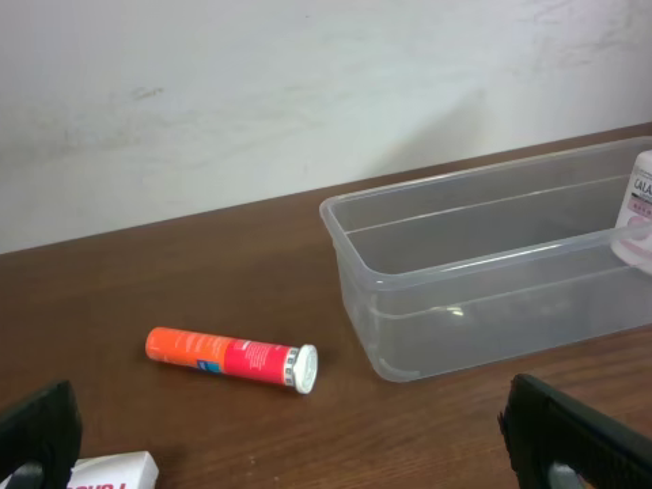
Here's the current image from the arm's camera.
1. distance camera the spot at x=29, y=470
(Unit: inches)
The depth is 3.0 inches.
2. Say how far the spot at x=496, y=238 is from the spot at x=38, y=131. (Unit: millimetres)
That's roughly 544 millimetres.
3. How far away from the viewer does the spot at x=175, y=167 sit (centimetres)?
Somewhere near 59.1 centimetres.
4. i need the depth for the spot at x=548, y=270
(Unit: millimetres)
Estimated at 286 millimetres.
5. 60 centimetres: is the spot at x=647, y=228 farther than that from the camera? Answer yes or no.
no
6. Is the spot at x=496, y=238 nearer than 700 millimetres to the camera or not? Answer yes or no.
yes
